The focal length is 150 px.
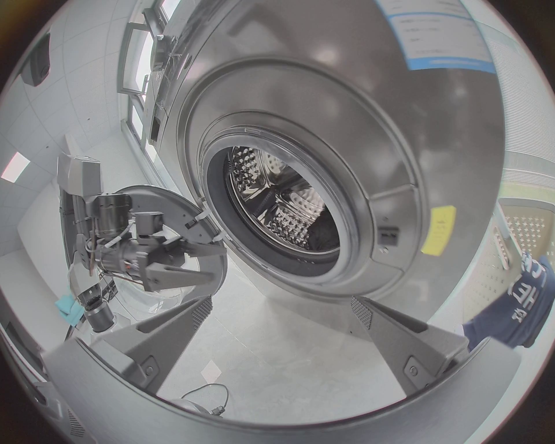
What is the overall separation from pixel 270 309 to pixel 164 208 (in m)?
0.56

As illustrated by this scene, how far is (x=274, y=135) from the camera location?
134 mm

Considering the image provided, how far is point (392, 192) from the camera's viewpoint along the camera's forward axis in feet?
0.35

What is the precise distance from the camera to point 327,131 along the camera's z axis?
108 mm

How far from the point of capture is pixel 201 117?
17.6 centimetres

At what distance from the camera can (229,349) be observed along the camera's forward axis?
0.49m

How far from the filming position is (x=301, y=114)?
0.11m

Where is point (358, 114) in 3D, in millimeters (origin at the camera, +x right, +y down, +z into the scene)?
(57, -75, 83)

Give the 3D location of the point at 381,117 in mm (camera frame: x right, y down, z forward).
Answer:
(69, -69, 75)

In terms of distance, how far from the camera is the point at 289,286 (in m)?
0.39

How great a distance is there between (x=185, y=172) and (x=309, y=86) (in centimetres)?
34.4

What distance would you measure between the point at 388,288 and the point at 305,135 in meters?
0.22

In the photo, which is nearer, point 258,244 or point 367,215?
point 367,215

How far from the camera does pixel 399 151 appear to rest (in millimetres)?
82

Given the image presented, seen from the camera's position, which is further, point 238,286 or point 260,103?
point 238,286

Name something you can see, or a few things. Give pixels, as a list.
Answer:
- cable [217,384]

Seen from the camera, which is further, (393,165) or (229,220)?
(229,220)

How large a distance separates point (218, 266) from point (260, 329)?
34.4cm
